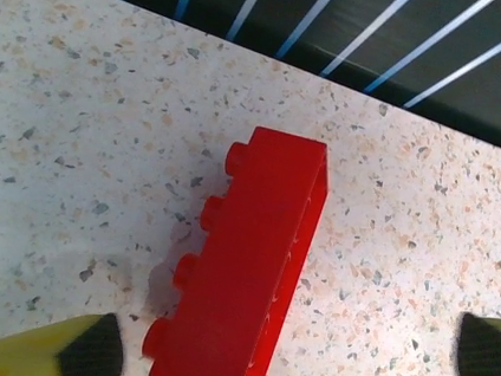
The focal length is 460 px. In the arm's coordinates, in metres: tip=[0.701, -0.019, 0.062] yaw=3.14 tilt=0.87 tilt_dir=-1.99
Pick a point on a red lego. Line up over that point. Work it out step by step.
Red lego: at (242, 266)
Spot straight below the gripper: (227, 332)
Offset right in the image ≈ -0.008 m, ignoring height (the point only appears right of the landing spot because of the viewpoint)
Offset up in the image ≈ 0.015 m
Image right, in the arm's axes = (cos(yaw), sin(yaw)) = (cos(3.14), sin(3.14)) = (-1.000, 0.002)
Image up, in the arm's axes = (-sin(yaw), cos(yaw)) = (-0.002, -1.000)
Move = offset right × image right + offset up × image up = -0.008 × (-1.000, 0.002) + 0.015 × (-0.002, -1.000) = (0.008, -0.015) m
Goal = tip + move = (0.701, -0.019) + (0.008, -0.015) = (0.709, -0.034) m
Length of the move = √(0.008² + (-0.015)²) = 0.017 m
Lined up before moving (within 0.02 m)? 0.017 < 0.02, so yes
